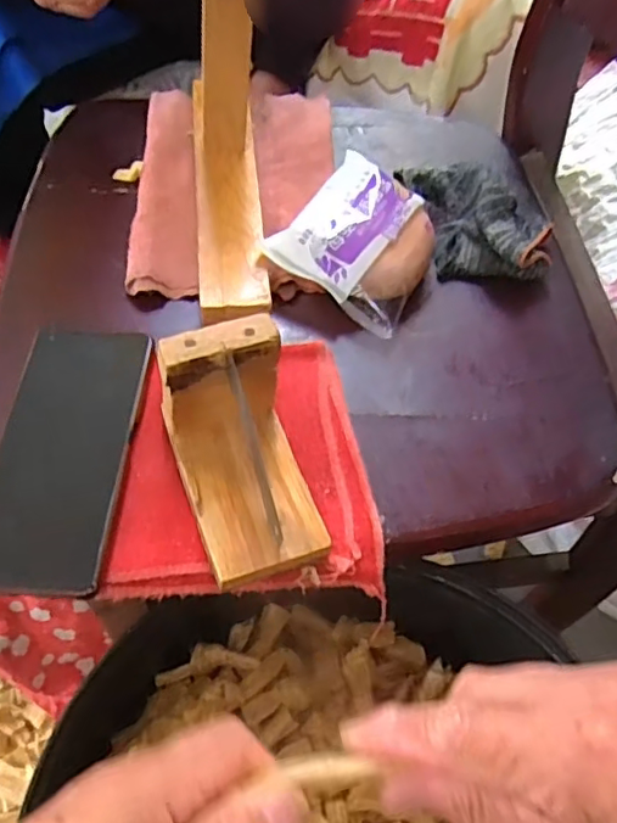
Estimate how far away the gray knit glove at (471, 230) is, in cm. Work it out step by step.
Opposite edges: (393, 172), (542, 274)
Real span ≈ 12.8 cm
Apparent span = √((542 − 393)² + (274 − 172)²) = 181 px
Focal length ≈ 690 px
Depth = focal length × real span ÷ apparent span = 690 × 12.8 ÷ 181 = 48.8 cm
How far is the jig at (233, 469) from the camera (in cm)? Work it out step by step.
Opposite edges: (205, 326), (268, 576)
Real span ≈ 13.0 cm
Apparent span = √((268 − 205)² + (576 − 326)²) = 258 px
Depth = focal length × real span ÷ apparent span = 690 × 13.0 ÷ 258 = 34.8 cm
